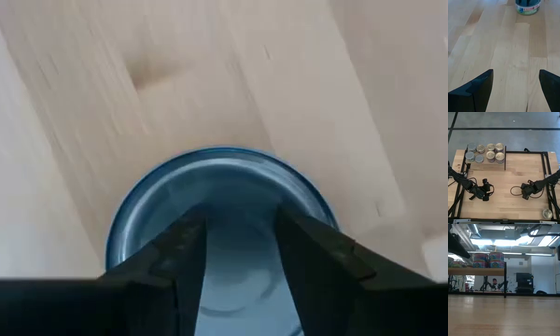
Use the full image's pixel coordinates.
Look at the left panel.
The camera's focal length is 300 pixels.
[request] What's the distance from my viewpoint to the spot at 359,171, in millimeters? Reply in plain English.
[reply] The spot at 359,171 appears at a camera distance of 125 millimeters.
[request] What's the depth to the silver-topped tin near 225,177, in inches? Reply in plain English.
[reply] The estimated depth of the silver-topped tin near 225,177 from the camera is 4.3 inches.
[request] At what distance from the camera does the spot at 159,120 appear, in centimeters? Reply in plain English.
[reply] The camera sees the spot at 159,120 at a depth of 12.1 centimeters.
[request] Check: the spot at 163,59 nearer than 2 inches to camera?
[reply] No.
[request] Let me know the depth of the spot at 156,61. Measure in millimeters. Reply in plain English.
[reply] The camera sees the spot at 156,61 at a depth of 118 millimeters.
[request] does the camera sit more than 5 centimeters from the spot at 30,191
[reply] Yes.
